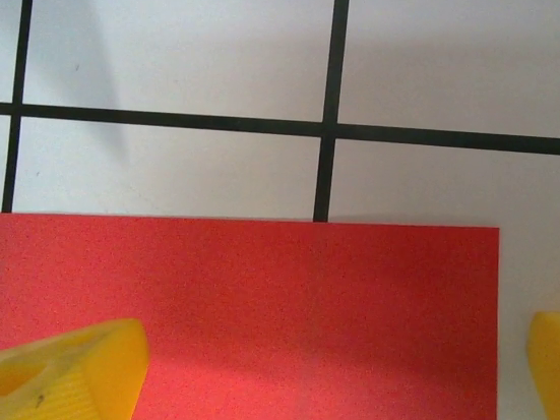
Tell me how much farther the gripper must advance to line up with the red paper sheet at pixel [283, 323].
1.1 centimeters forward.
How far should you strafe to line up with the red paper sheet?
Roughly 1.3 centimeters left for the red paper sheet.
